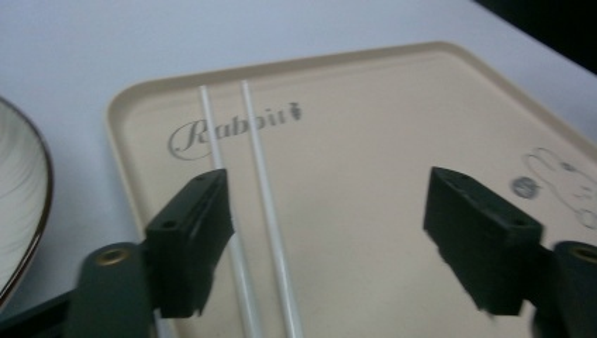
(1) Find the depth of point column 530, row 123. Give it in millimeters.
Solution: 306 millimeters
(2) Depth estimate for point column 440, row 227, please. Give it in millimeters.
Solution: 92 millimeters
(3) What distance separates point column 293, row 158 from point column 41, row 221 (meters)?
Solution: 0.134 meters
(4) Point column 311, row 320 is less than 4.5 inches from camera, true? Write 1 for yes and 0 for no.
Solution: 0
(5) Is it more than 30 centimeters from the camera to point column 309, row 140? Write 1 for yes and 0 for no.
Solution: 0
